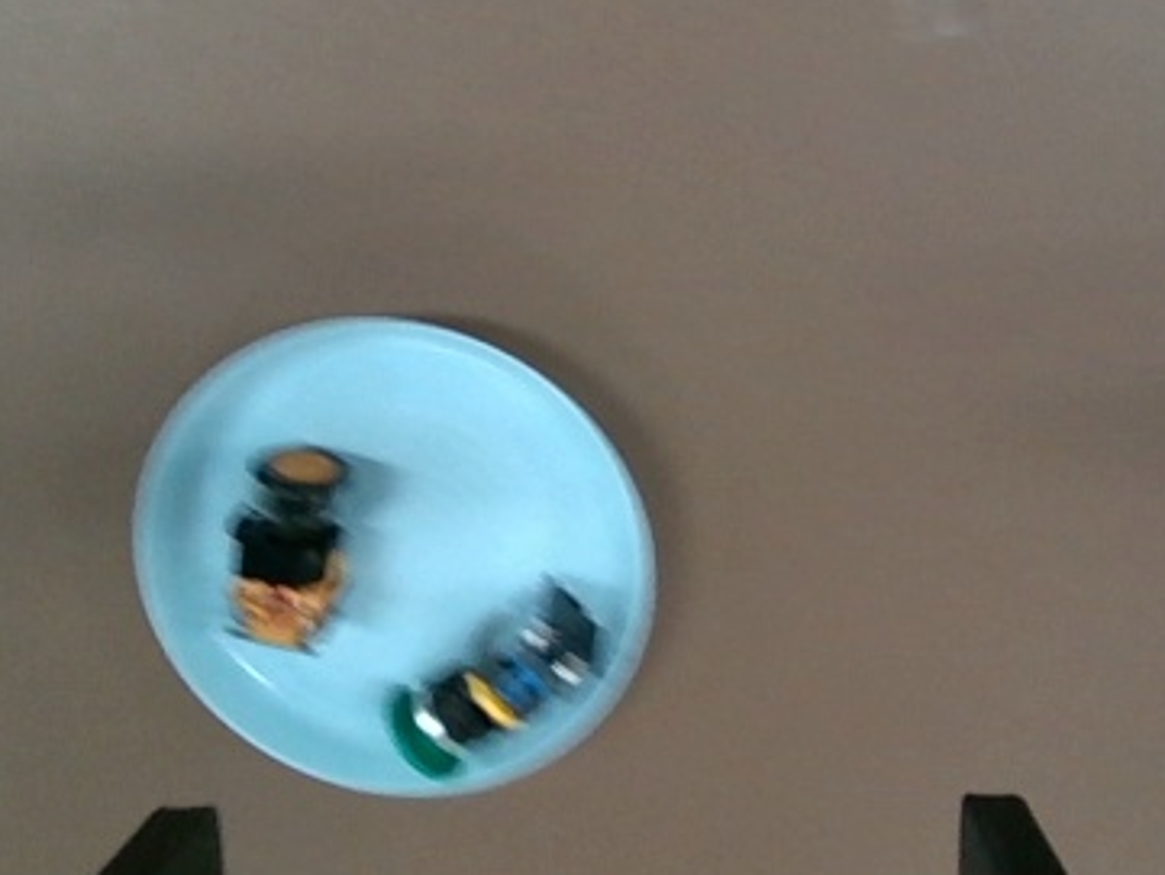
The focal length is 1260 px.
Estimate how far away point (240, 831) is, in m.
0.502
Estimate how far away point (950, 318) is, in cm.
43.9
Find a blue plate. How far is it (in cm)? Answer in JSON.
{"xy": [485, 495], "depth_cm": 45.9}
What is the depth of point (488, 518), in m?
0.462
